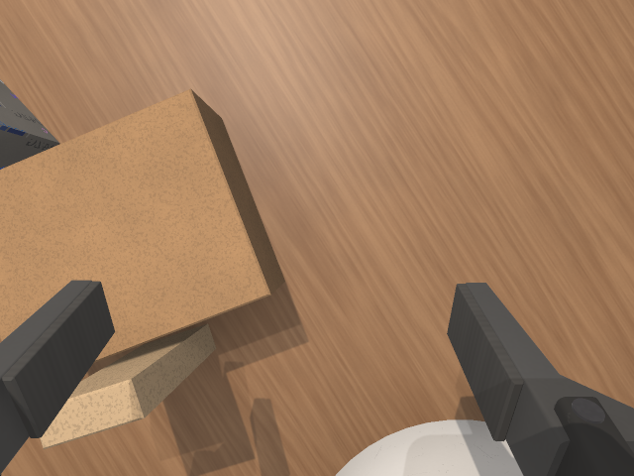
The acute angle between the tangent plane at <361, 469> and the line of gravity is 5 deg.
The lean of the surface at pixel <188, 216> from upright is 90 deg.
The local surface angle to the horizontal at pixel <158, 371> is 90 deg.
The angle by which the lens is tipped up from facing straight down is 3 deg.
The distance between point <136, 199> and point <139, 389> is 7 centimetres.
